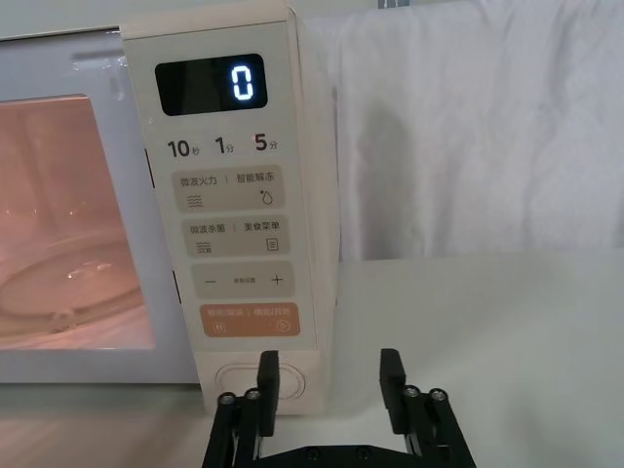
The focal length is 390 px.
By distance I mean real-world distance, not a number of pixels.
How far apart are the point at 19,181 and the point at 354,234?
46.3 cm

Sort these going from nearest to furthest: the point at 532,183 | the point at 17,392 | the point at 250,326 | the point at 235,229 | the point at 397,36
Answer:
the point at 235,229 < the point at 250,326 < the point at 17,392 < the point at 397,36 < the point at 532,183

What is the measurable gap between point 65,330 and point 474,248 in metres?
0.511

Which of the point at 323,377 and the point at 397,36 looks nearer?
the point at 323,377

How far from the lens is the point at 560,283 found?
0.407 meters

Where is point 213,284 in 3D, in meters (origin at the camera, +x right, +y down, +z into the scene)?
(-0.056, 0.027, 0.220)

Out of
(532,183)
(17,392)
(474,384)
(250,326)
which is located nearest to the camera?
(250,326)

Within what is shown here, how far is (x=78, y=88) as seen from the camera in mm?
187

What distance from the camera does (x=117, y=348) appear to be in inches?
11.12

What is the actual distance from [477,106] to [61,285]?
0.527m

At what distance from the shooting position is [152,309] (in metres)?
0.233

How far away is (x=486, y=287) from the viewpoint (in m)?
0.412

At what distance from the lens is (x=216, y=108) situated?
0.185m

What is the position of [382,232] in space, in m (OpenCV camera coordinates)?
(0.105, -0.006, 0.564)

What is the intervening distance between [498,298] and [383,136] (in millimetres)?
252

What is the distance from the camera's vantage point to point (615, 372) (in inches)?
11.17

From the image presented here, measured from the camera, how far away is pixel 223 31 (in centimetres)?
17.2

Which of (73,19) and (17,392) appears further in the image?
(73,19)

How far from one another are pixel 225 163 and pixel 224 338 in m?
0.107

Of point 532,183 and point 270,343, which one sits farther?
point 532,183

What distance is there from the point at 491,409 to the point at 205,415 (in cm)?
20.1

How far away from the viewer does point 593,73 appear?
1.551 feet

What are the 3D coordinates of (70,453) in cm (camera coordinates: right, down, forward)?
(-16.0, 14.5, 25.3)
